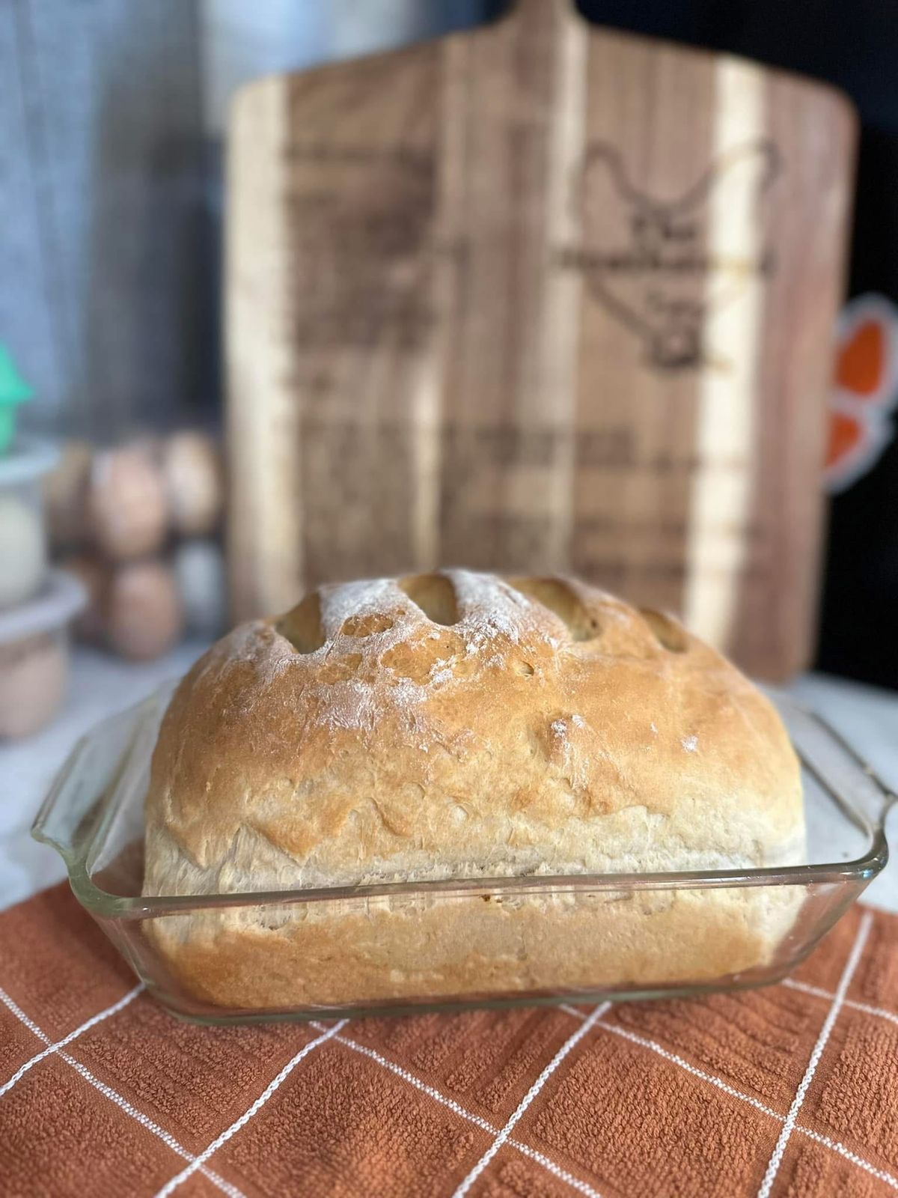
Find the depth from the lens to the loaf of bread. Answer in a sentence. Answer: The camera is separated from the loaf of bread by 431 millimetres.
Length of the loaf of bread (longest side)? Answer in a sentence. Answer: Measured along its longest side, the loaf of bread is about 205 millimetres.
